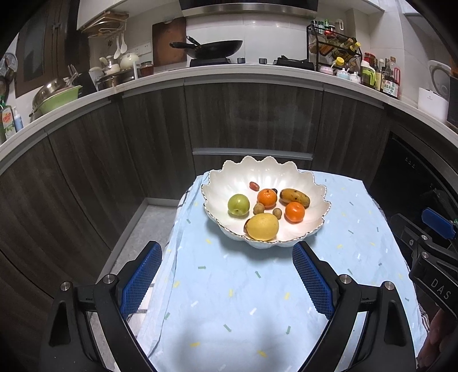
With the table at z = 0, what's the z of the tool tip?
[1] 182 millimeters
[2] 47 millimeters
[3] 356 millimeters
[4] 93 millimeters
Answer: 1
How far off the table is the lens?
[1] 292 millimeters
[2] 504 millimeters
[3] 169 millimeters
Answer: 1
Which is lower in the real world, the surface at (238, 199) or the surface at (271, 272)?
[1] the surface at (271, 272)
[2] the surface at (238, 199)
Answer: 1
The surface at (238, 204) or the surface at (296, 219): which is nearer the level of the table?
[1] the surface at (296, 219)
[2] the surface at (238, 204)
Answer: 1
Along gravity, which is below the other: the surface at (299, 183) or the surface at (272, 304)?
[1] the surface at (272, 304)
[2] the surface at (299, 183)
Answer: 1
